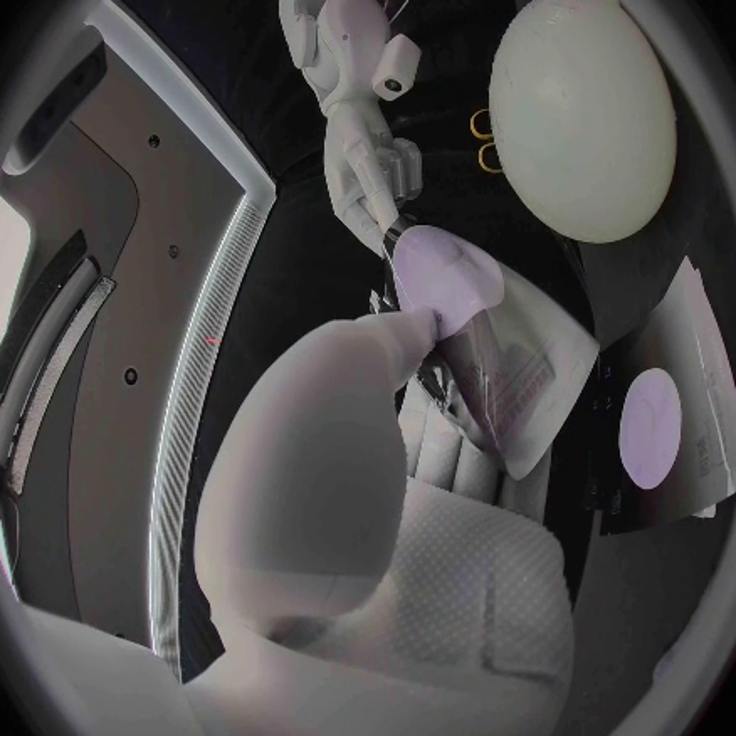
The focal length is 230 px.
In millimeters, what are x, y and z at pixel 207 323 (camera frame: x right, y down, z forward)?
(-965, -215, 1156)

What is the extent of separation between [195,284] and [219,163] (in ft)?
2.198

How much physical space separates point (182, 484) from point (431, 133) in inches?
80.27

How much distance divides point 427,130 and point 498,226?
0.601m

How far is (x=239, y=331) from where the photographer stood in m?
1.149

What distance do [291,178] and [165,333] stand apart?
120.0 cm

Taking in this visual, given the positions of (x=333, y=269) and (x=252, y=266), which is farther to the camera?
(x=252, y=266)

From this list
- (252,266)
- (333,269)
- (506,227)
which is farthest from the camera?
(252,266)

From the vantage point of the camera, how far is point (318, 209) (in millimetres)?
1127

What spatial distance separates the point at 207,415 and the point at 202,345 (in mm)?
337

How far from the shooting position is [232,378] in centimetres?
106.5

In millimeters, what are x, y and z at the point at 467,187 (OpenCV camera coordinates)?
(396, -571, 739)

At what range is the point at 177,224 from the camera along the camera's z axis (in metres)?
0.920

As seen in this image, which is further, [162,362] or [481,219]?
[162,362]

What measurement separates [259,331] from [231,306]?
16.99 inches

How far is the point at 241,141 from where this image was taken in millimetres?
1140

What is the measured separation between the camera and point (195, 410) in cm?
110.6

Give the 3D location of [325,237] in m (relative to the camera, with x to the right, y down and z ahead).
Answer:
(-0.205, -0.502, 1.013)

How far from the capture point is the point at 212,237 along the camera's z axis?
1.126 m

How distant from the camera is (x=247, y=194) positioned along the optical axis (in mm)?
1284

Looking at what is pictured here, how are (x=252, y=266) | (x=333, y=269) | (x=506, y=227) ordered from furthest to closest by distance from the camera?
(x=252, y=266) → (x=333, y=269) → (x=506, y=227)

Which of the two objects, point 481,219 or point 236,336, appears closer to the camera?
point 481,219

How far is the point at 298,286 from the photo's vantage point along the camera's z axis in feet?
3.286
